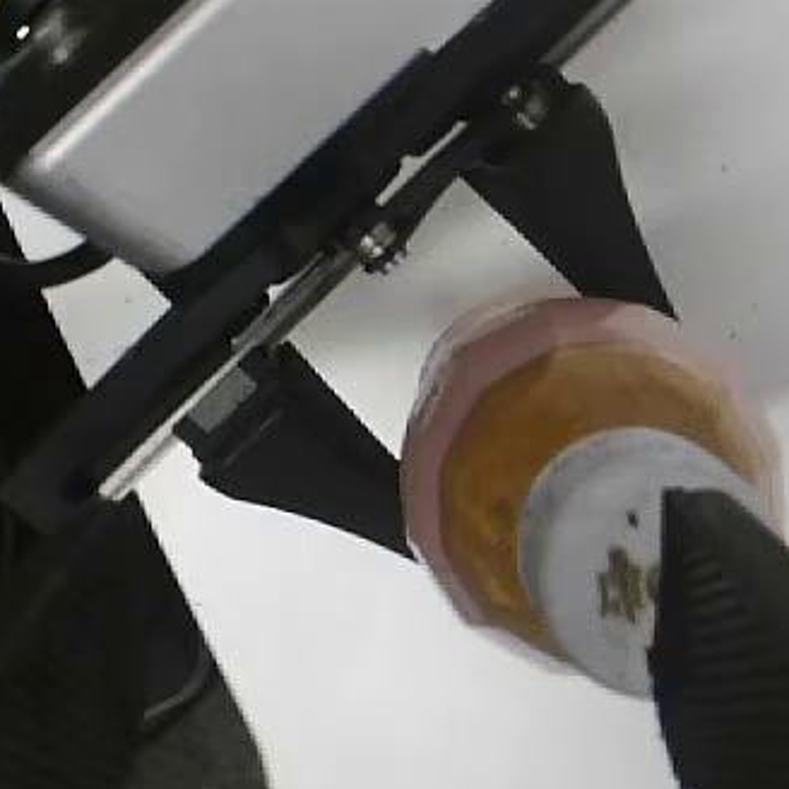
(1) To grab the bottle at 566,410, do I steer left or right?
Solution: right
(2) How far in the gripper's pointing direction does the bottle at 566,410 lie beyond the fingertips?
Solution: 5.1 centimetres
